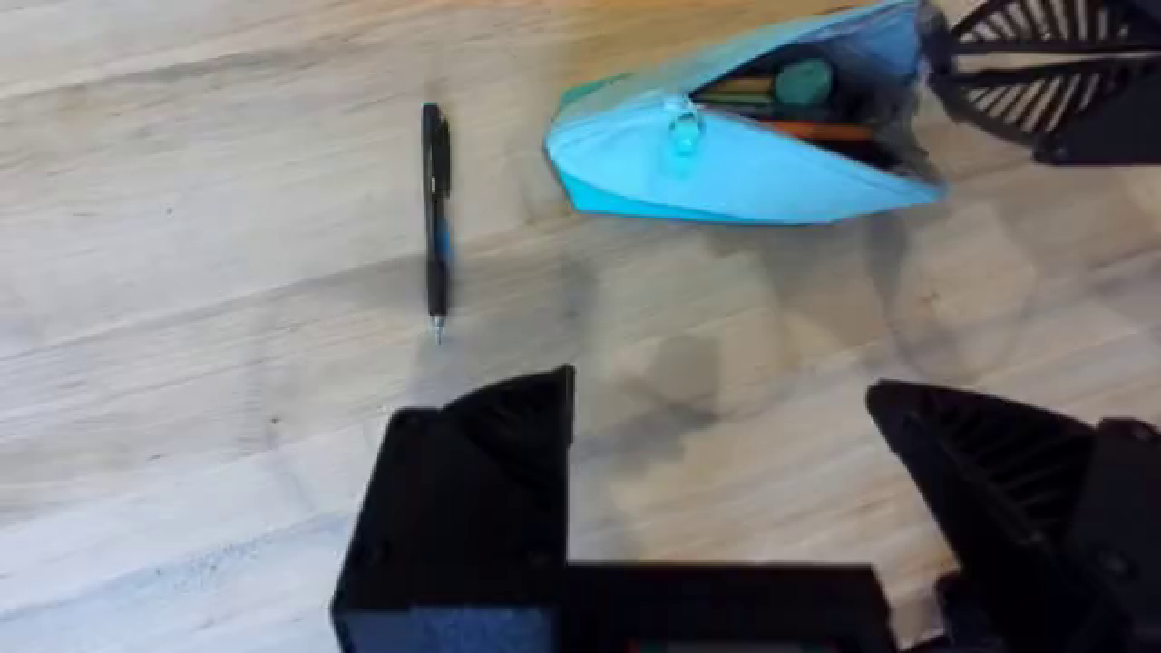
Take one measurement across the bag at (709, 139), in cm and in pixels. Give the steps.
Real span: about 23.0 cm
Edge pixels: (556, 169), (915, 100)
Span in the image = sqrt((915 - 556)^2 + (169 - 100)^2) = 366 px
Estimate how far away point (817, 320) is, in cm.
45.8
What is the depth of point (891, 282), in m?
0.468
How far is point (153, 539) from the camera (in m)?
0.383
